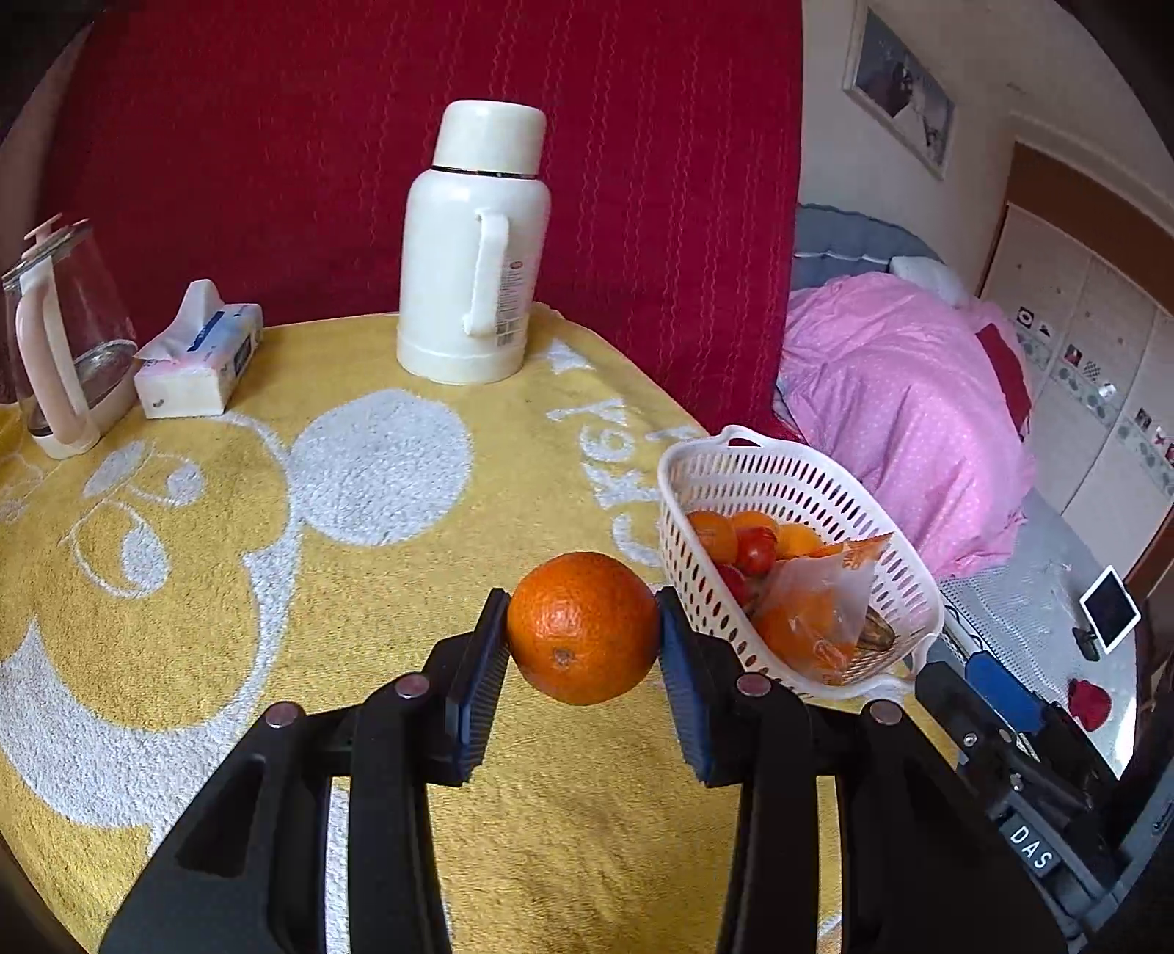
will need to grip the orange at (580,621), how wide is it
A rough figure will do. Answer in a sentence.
I'd estimate 4 centimeters.
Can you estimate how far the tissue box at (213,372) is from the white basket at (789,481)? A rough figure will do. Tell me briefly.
Around 44 centimeters, point to point.
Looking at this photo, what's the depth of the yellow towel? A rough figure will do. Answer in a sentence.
It's about 27 centimeters away.
